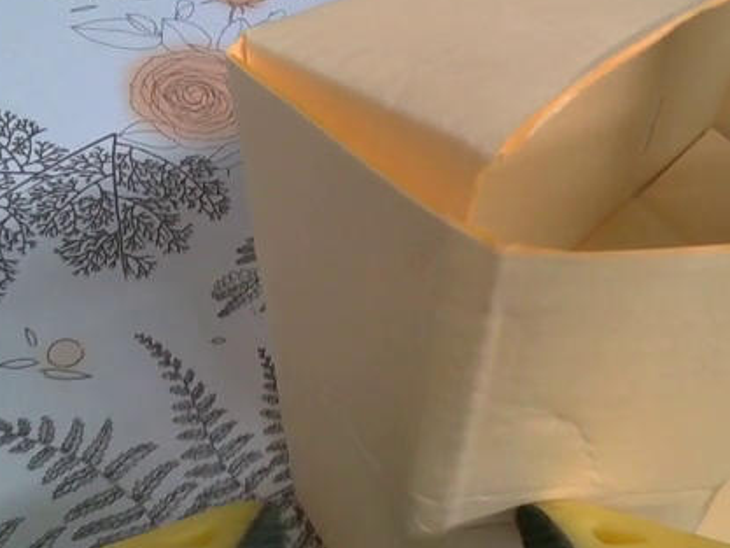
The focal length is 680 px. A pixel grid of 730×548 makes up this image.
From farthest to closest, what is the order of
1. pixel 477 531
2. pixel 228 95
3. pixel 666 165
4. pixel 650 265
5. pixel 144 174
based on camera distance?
pixel 666 165 > pixel 228 95 > pixel 144 174 > pixel 477 531 > pixel 650 265

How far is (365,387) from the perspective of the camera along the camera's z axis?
0.086 m

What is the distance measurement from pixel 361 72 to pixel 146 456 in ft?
0.349

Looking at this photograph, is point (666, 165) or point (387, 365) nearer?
point (387, 365)

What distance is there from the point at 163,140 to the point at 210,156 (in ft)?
0.045

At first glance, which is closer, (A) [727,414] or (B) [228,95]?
(A) [727,414]

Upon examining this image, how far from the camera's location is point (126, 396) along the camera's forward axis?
15.3cm

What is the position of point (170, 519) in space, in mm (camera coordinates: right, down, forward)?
(-40, 50, 141)

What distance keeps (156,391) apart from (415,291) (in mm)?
105

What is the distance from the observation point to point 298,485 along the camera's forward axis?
0.140 m

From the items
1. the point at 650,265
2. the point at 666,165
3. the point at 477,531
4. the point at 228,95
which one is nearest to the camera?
the point at 650,265

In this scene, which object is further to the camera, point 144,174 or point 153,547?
point 144,174

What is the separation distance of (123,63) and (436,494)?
0.576 feet

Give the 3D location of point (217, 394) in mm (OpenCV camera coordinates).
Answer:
(-34, 28, 158)

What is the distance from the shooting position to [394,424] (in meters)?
0.082

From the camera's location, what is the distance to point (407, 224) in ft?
0.210

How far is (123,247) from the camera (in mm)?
174

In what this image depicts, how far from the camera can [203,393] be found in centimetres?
15.8

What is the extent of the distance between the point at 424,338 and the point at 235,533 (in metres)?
0.035

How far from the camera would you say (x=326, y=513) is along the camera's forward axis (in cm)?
12.8

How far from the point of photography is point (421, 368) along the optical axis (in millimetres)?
71

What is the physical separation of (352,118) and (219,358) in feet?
0.342

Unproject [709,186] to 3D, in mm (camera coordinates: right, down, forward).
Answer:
(124, -31, 238)
